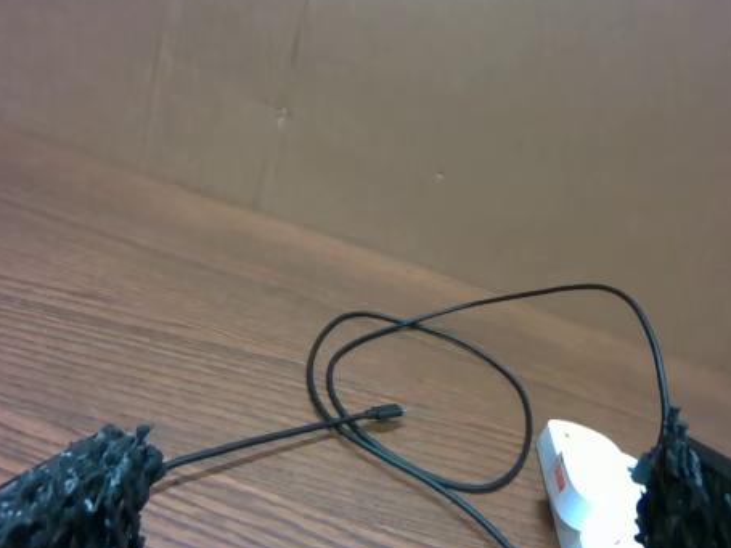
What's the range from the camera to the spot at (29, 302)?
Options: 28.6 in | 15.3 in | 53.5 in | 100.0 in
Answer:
15.3 in
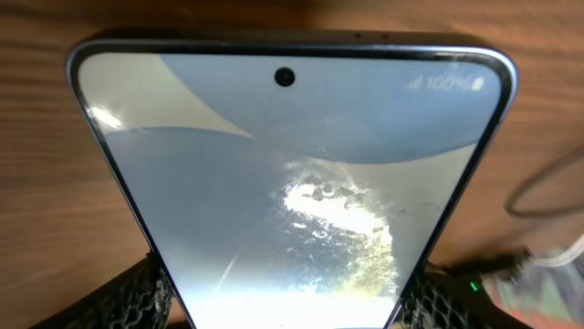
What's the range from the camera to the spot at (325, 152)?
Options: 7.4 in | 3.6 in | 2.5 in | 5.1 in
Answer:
2.5 in
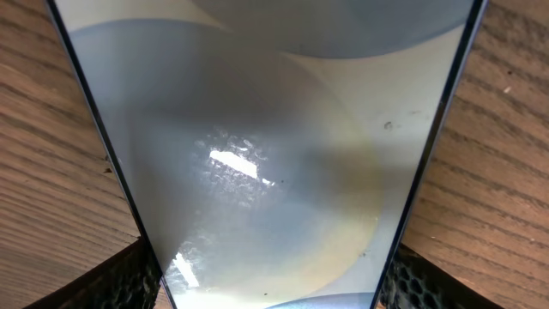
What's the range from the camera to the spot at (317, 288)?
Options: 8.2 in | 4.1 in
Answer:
4.1 in
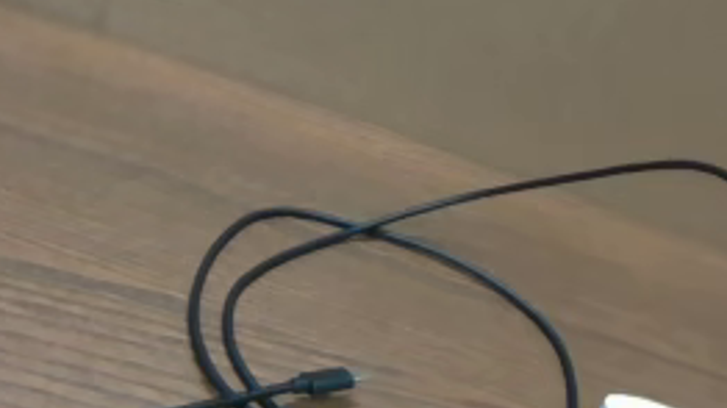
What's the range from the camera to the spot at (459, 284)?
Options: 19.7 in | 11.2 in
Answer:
19.7 in
